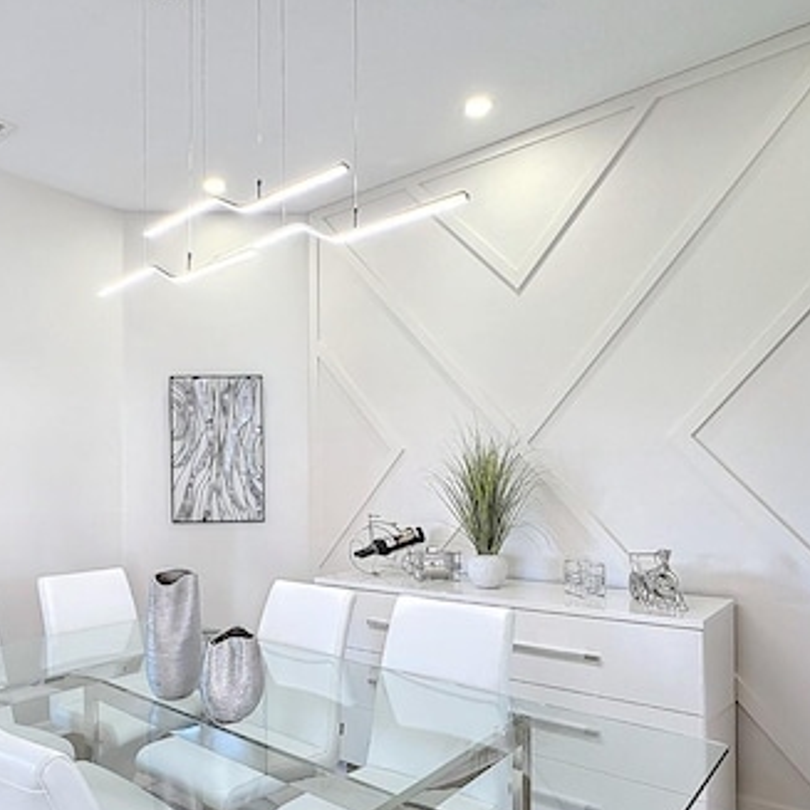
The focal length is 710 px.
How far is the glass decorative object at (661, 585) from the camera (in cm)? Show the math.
Edge pixels: (658, 549), (658, 612)
Physical size ≈ 23.7 cm
Size in the image = 612 - 549 = 63 px
Depth = focal length · physical size / size in the image = 710 · 23.7 / 63 = 267.1 cm
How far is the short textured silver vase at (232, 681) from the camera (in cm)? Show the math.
Edge pixels: (236, 626), (229, 725)
Physical size ≈ 28.6 cm
Size in the image = √((236 - 229)² + (725 - 626)²) = 99 px
Depth = focal length · physical size / size in the image = 710 · 28.6 / 99 = 205.1 cm
